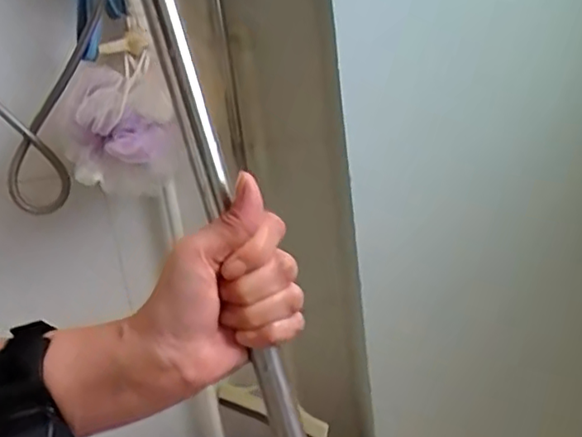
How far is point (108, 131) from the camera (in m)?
0.787
